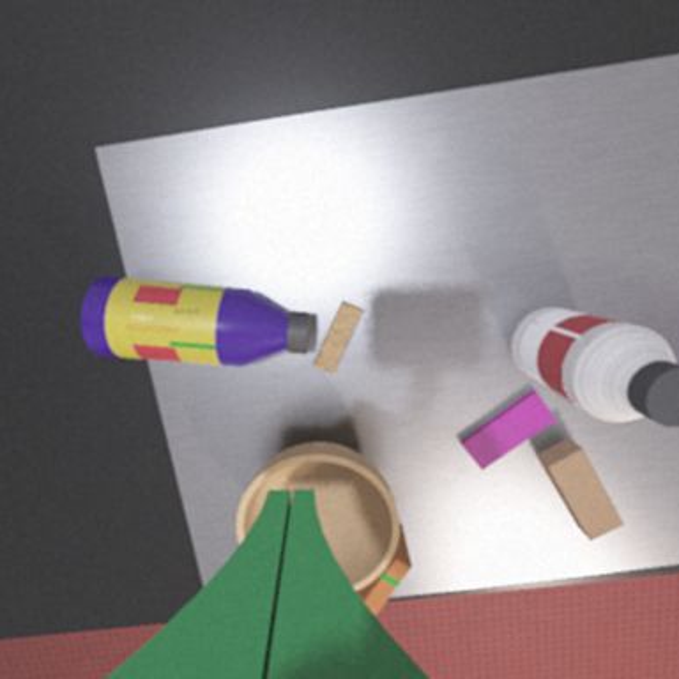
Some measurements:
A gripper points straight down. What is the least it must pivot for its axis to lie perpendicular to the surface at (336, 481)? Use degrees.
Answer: 0°
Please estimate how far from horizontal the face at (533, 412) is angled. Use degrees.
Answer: 0°
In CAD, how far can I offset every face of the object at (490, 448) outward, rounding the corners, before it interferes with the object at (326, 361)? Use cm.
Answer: 12.0 cm
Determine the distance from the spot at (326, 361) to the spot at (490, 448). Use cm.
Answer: 15.1 cm
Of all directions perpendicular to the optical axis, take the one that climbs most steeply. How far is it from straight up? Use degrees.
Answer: 78°
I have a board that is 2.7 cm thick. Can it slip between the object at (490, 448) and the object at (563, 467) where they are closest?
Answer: no
